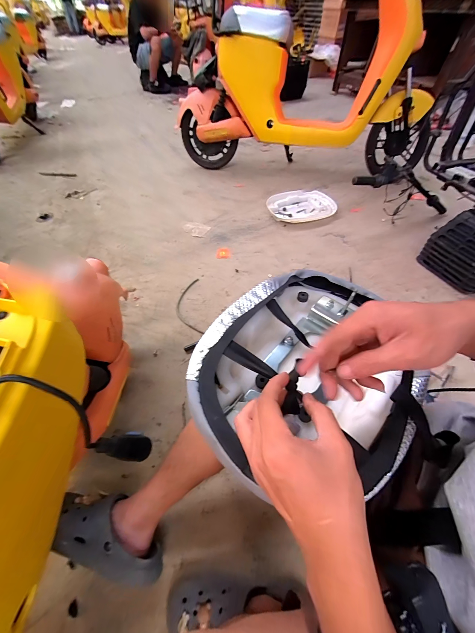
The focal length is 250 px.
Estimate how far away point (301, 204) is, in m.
1.335
